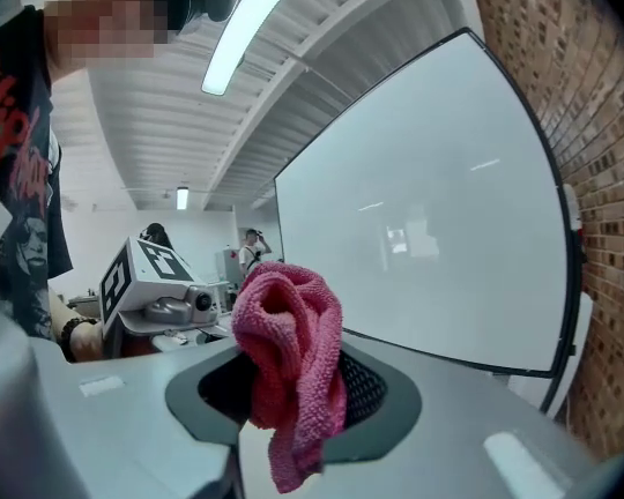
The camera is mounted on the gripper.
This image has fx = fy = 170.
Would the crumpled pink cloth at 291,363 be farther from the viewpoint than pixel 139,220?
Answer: no
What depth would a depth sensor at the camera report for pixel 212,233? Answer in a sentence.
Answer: The camera is separated from pixel 212,233 by 3.81 m.
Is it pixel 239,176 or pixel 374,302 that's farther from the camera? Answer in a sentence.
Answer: In terms of distance to the camera, between pixel 239,176 and pixel 374,302 the larger belongs to pixel 239,176.
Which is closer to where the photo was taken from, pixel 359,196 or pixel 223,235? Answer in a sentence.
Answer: Weighing pixel 359,196 against pixel 223,235 for camera distance, the nearer is pixel 359,196.
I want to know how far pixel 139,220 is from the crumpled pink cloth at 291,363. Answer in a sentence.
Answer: The estimated distance from the crumpled pink cloth at 291,363 to pixel 139,220 is 4.67 m.
